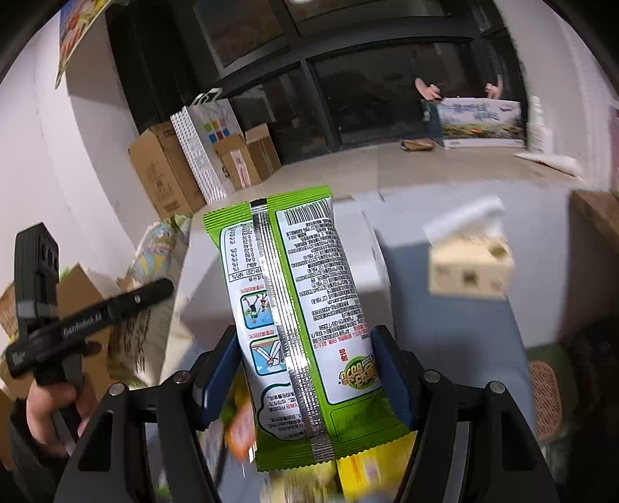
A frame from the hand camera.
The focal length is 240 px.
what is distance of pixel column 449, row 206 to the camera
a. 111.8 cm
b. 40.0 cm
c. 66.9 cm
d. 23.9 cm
b.

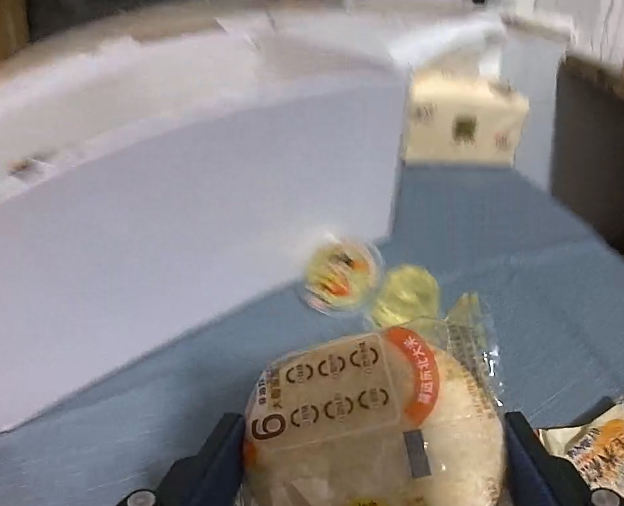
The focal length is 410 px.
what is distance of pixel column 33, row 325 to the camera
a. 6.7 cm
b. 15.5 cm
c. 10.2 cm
b.

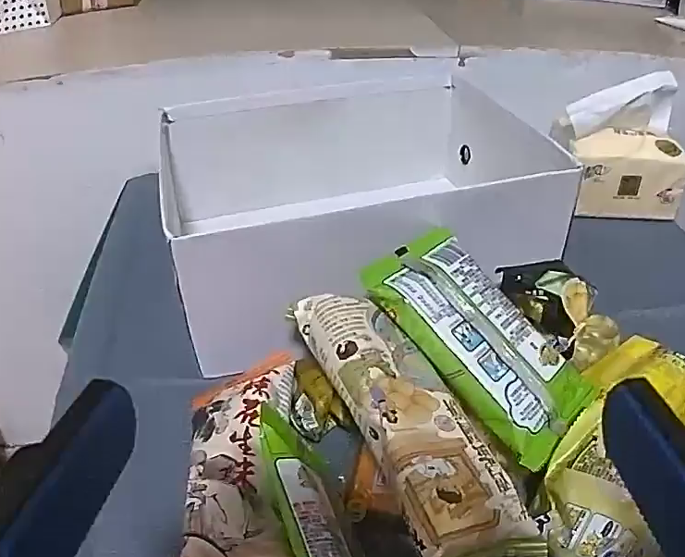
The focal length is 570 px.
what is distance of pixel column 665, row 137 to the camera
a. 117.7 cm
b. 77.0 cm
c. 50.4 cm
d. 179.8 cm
c.

